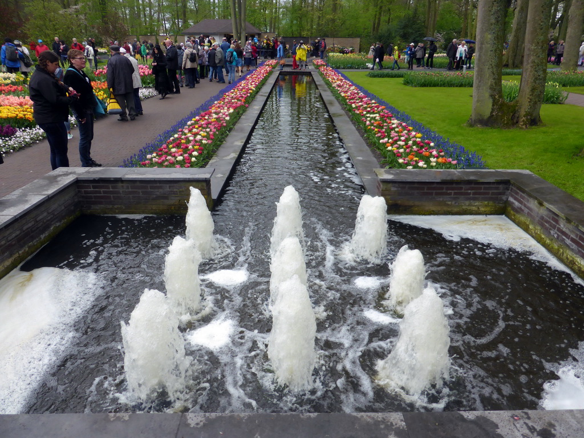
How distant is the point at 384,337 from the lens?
3457 millimetres

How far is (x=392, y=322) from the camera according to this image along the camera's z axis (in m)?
3.65

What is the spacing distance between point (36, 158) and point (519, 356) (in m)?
8.48

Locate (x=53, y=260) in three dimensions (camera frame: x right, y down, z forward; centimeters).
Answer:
(-256, 44, 467)

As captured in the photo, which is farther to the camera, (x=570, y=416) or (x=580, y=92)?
(x=580, y=92)

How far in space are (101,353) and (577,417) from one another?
121 inches

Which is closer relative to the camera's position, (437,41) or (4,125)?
(4,125)

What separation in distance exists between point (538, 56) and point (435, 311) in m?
8.61

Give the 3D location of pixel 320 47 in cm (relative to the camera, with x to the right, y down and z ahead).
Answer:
(260, -1554, 3941)

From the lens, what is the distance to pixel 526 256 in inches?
188

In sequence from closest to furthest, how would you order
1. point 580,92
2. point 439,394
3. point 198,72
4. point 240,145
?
point 439,394, point 240,145, point 580,92, point 198,72

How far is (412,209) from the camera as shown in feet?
19.1

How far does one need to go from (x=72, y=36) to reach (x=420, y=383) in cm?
3810

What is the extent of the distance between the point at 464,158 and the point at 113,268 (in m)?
5.39

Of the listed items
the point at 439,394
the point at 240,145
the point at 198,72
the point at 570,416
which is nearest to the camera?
the point at 570,416

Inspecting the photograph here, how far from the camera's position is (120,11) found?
196 feet

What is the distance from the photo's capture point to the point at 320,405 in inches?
111

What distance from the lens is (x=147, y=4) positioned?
61375mm

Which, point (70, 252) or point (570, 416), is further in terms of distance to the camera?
point (70, 252)

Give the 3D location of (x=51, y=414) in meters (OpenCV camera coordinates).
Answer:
(-1.24, 1.01, 2.24)

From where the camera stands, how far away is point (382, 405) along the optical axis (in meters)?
2.79

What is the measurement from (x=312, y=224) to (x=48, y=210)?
3.14 m

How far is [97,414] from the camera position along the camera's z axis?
2240 mm
